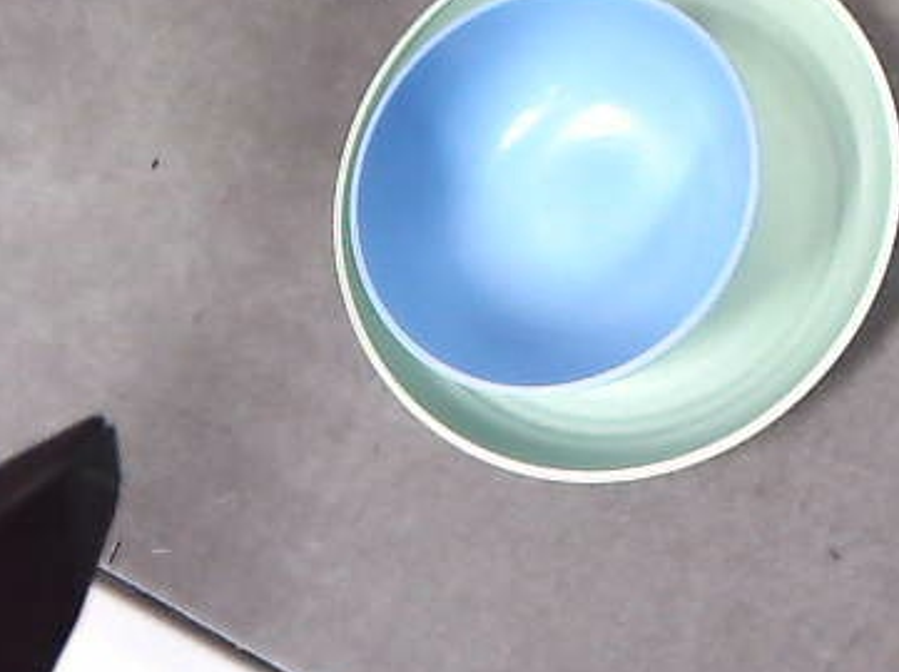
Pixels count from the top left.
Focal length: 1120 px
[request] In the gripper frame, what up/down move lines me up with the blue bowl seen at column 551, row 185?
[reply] down 7.9 cm
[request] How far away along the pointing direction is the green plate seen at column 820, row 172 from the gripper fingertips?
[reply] 25.1 cm
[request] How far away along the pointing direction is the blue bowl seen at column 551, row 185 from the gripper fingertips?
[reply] 28.0 cm
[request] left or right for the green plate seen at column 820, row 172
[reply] right
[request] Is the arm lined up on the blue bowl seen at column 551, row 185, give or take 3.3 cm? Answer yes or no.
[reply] no
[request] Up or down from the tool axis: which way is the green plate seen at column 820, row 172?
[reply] down
